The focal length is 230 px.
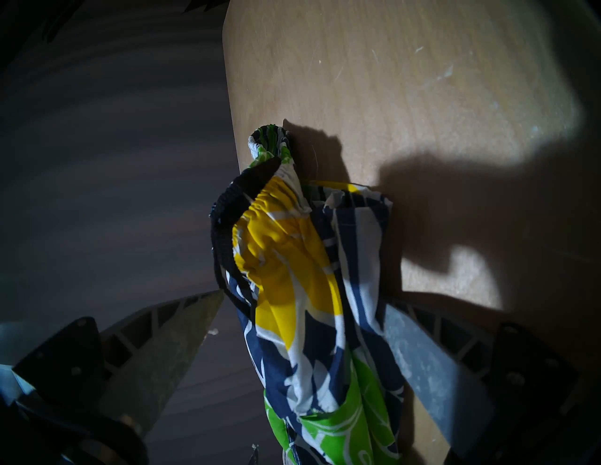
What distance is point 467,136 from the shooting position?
0.207 feet

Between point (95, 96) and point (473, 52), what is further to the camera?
point (95, 96)

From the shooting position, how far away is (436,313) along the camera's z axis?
7.6cm

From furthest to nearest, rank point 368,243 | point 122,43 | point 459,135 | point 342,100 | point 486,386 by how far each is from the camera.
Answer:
point 122,43
point 342,100
point 368,243
point 459,135
point 486,386

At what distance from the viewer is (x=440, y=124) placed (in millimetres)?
71

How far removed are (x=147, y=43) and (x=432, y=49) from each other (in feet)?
3.38

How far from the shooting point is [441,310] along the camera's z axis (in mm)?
76

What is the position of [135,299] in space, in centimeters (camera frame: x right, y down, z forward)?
(-61.0, 25.8, 79.3)

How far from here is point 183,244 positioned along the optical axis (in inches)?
32.57

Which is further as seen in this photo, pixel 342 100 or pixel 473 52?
pixel 342 100

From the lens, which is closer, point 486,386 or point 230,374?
point 486,386

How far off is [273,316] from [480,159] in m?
0.10

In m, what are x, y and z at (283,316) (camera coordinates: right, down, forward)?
(-0.006, 0.036, 0.095)

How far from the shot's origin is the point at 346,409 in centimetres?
8.4

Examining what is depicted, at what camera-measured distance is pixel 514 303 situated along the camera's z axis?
0.06 metres

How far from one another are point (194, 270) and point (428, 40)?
93.3 cm

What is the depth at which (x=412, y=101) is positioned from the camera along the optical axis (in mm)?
78

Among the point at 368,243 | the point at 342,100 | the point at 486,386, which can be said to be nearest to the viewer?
the point at 486,386

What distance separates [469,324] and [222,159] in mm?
884

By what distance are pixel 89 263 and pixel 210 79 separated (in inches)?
31.38

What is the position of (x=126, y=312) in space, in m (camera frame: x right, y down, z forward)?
(-0.652, 0.312, 0.787)

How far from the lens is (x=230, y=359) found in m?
1.00

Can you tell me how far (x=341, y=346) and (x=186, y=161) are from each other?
86.1cm
